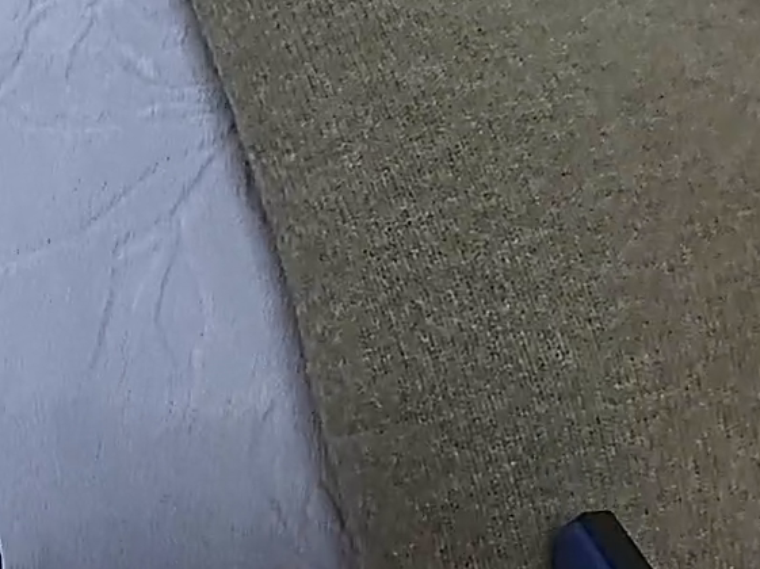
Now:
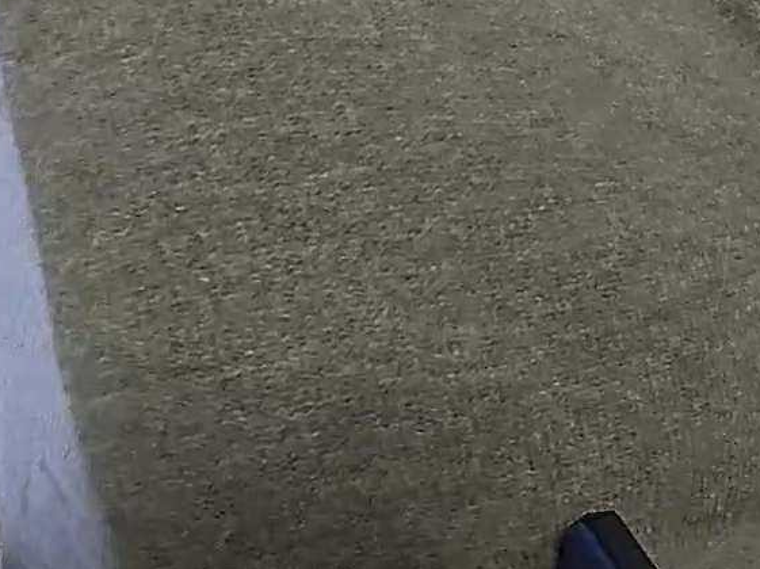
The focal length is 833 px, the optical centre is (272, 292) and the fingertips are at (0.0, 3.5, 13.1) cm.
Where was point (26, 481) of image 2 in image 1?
[305, 499]
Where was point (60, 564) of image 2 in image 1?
out of view
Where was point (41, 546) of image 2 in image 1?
[320, 556]
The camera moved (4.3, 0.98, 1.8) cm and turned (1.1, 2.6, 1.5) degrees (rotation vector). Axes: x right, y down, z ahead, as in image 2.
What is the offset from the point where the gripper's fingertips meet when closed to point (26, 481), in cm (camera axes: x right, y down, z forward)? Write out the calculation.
In image 1: (305, 499)
Lens distortion: small
With the camera's turn undone = (305, 499) rotated by (-1.1, -2.6, -1.5) degrees = (273, 515)
Shift in x = 273 − 26 = 247 px
Pixels from centre = 273 − 272 = 1 px
Depth = (focal length × move right − pixels from centre × move ahead) ÷ shift = (833 × 4.3 − 1 × 1.8) ÷ 247 = (3581.9 − 1.8) ÷ 247 = 3580.1 ÷ 247 = 14.5 cm
Right of the camera ≈ -4.5 cm
Down from the camera ≈ 3.5 cm
Offset = (right, down, depth) − fingertips = (-4.5, 3.5, 14.5) − (0.0, 3.5, 13.1) = (-4.5, 0.0, 1.4) cm
Would the fingertips close on that exact spot? maybe
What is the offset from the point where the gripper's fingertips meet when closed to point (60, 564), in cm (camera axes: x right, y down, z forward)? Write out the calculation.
In image 1: out of view, so can't triangulate
Depth ≈ 13.6 cm
Right of the camera ≈ -3.7 cm
Down from the camera ≈ 4.7 cm
Offset = (right, down, depth) − fingertips = (-3.7, 4.7, 13.6) − (0.0, 3.5, 13.1) = (-3.7, 1.2, 0.5) cm
Would the fingertips close on that exact spot? maybe
